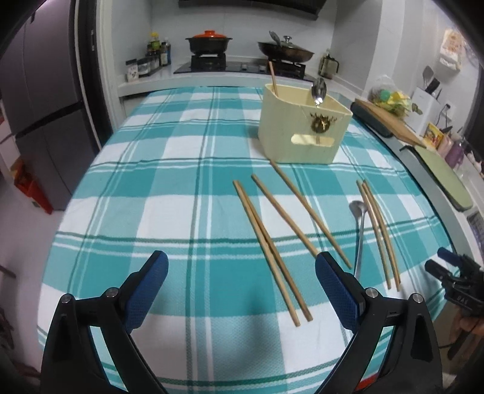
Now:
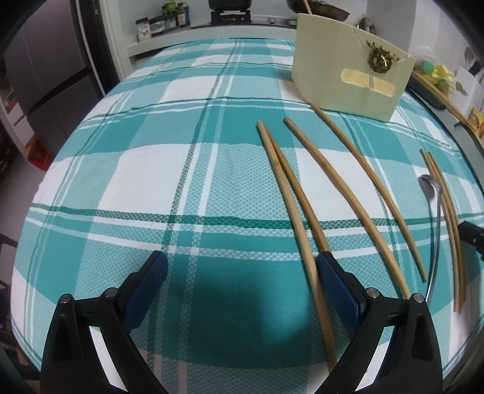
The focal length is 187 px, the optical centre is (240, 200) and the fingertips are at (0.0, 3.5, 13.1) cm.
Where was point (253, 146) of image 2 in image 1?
[233, 196]
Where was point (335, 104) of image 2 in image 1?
[288, 158]
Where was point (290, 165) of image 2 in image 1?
[255, 208]
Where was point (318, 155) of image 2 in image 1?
[272, 199]
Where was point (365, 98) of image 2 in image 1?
[310, 152]
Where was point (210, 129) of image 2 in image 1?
[205, 185]
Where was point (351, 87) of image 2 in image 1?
[299, 146]
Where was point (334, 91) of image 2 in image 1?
[286, 151]
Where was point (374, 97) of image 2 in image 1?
[317, 149]
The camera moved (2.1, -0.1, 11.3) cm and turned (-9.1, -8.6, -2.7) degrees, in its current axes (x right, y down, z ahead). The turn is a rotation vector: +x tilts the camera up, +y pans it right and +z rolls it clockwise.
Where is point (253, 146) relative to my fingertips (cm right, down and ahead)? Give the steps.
In image 1: (233, 196)
Lens distortion: too large to triangulate
Depth: about 16.6 cm
Right of the camera: about 1.2 cm
Down from the camera: about -5.0 cm
Offset = (right, down, depth) - fingertips = (1.2, -5.0, 16.6) - (0.0, 3.5, 13.1) = (1.2, -8.5, 3.5) cm
Between the fingers? no
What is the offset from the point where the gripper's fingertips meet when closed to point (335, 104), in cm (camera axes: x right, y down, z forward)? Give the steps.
In image 1: (288, 158)
Lens distortion: too large to triangulate
Depth: about 19.8 cm
Right of the camera: about 12.4 cm
Down from the camera: about -12.5 cm
Offset = (right, down, depth) - fingertips = (12.4, -12.5, 19.8) - (0.0, 3.5, 13.1) = (12.4, -16.0, 6.7) cm
Between the fingers? no
